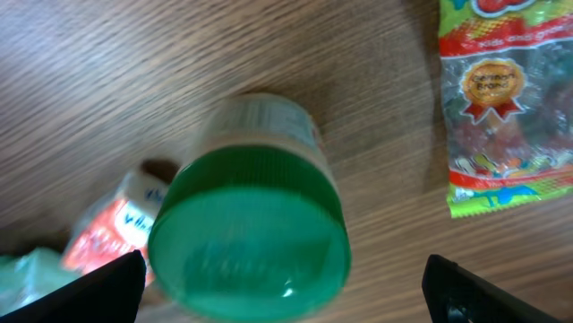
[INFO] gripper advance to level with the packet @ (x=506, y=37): 2.4 inches.
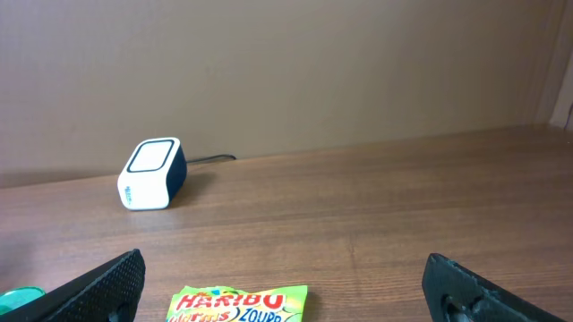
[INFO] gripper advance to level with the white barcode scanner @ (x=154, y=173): 14.0 inches.
